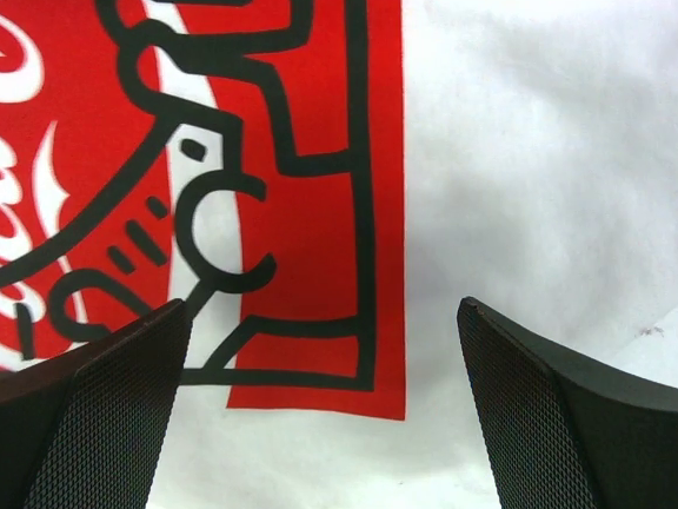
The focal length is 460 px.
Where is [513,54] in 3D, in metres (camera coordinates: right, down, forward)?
(0.053, -0.061, 0.139)

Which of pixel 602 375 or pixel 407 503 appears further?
pixel 407 503

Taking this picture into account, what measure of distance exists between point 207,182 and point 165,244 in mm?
28

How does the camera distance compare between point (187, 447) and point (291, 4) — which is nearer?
point (291, 4)

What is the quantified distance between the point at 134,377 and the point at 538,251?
0.13 metres

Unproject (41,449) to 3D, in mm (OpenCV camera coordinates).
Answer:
(-50, 33, 77)

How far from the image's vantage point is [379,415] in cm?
17.6

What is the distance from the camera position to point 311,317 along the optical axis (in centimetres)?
16.8

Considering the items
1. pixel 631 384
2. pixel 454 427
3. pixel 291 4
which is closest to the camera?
pixel 631 384

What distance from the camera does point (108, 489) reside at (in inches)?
3.87

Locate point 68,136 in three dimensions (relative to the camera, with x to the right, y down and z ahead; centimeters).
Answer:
(-9.3, -4.1, 15.7)

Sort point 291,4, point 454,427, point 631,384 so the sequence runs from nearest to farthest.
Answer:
point 631,384
point 291,4
point 454,427

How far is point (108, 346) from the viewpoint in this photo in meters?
0.10

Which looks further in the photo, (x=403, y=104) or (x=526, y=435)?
(x=403, y=104)

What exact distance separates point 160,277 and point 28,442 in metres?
0.10

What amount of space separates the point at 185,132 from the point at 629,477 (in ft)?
0.48

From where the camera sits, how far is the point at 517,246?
0.508ft

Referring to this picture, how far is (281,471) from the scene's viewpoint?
18.7 centimetres

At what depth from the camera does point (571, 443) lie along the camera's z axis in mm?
78

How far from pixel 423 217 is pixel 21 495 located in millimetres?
124

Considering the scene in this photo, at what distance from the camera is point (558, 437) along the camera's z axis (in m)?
0.08

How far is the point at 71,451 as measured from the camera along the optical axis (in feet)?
0.28

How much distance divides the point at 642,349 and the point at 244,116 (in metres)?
0.16
